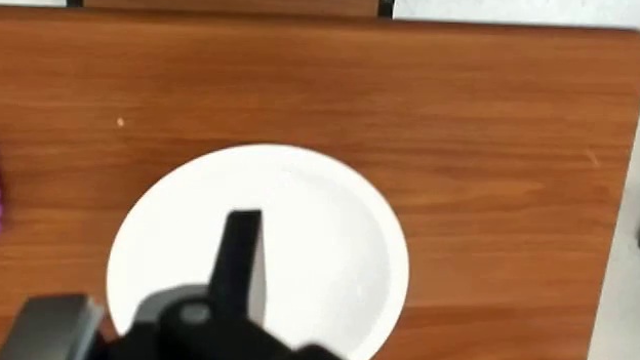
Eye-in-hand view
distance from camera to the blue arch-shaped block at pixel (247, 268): Blue arch-shaped block not visible.
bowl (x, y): (319, 240)
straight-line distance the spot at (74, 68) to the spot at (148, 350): 43.9 cm.
